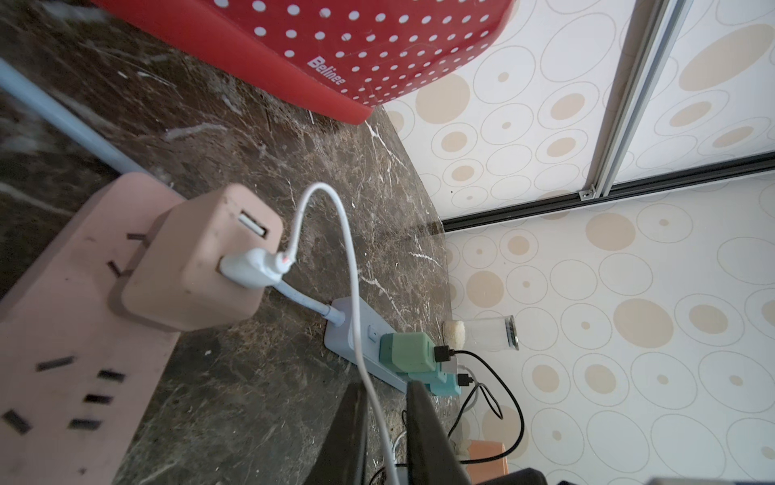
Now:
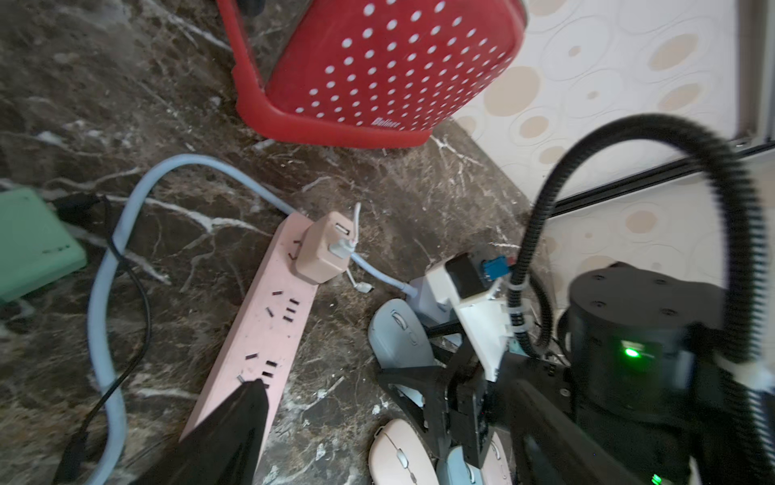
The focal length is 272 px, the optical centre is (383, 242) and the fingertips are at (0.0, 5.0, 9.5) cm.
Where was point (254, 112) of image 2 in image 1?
out of view
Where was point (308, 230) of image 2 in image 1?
[169, 214]
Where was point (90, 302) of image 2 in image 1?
out of view
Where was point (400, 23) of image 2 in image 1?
out of view
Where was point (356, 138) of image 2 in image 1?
[281, 78]
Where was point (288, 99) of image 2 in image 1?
out of view
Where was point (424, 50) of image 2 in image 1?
out of view
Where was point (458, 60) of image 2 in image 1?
[439, 18]
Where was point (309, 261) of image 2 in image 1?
[163, 289]
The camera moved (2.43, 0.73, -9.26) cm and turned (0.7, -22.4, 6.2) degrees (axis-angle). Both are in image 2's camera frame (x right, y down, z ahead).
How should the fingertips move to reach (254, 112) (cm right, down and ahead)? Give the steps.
Same point in image 1: out of view, so can't triangulate
Estimated depth ≈ 22.3 cm
Right of the camera ≈ -10.6 cm
Down from the camera ≈ -10.0 cm
From the fingertips = (right, down, depth) - fingertips = (-10.6, -10.0, 22.3) - (0.0, 5.0, 9.5) = (-10.6, -15.0, 12.8) cm
Between the fingers? no
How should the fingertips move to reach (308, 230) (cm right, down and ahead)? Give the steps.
Same point in image 1: (169, 214)
Lens distortion: small
With the camera's turn undone = (169, 214) rotated by (-0.7, 22.4, -6.2) degrees = (305, 236)
Shift in y = 236 - 230 = 6 px, too small to triangulate
Estimated depth ≈ 23.1 cm
Right of the camera = (x - centre x) · depth / focal length = (308 - 383) · 23.1 / 272 = -6.4 cm
Down from the camera = (y - centre y) · depth / focal length = (230 - 242) · 23.1 / 272 = -1.0 cm
From the fingertips = (right, down, depth) - fingertips = (-6.4, -1.0, 23.1) - (0.0, 5.0, 9.5) = (-6.4, -6.0, 13.6) cm
Between the fingers? no
